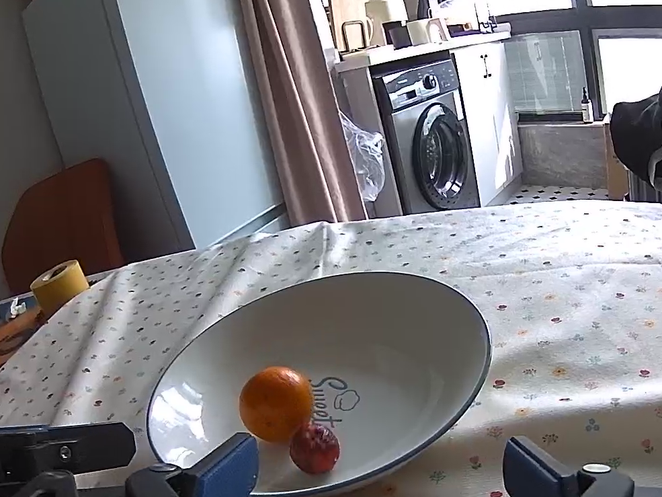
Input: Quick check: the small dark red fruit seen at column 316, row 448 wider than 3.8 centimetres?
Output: No
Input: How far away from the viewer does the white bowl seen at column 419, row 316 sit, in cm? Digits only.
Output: 32.8
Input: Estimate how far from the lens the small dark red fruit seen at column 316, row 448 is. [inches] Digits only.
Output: 9.7
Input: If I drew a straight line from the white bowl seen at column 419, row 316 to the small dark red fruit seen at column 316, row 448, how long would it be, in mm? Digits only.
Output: 121
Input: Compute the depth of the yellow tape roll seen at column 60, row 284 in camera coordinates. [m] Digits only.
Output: 0.575
